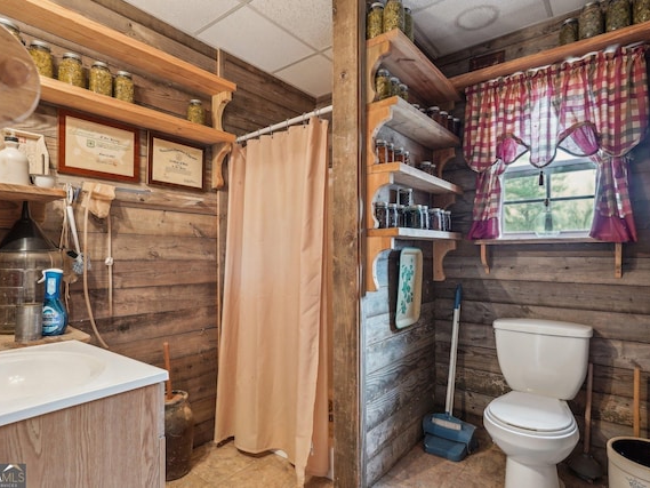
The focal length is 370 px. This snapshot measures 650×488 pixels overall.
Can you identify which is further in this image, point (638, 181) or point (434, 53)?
point (434, 53)

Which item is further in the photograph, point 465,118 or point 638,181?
point 465,118

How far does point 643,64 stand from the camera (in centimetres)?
180

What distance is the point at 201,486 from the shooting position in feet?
5.95

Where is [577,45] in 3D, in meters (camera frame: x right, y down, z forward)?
(1.28, -1.01, 1.88)

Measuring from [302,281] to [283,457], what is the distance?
1.05 m

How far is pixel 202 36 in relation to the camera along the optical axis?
2.18 meters

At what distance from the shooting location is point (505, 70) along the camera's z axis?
6.92 ft

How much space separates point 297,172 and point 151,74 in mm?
966

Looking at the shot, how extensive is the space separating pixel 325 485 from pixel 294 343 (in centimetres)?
72

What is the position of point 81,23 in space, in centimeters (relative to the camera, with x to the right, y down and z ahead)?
(-104, -94, 154)

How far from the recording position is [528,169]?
225cm

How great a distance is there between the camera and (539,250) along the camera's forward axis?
2.16 meters

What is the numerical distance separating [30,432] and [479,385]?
2.27m

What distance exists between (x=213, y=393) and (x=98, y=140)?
62.7 inches

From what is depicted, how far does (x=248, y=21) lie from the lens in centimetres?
205

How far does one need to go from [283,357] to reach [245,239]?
0.72 meters

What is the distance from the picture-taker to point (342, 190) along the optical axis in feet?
5.71

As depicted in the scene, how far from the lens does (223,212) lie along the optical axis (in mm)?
2348

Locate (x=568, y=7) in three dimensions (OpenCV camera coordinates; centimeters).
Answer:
(133, -129, 203)

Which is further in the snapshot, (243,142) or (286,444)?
(243,142)
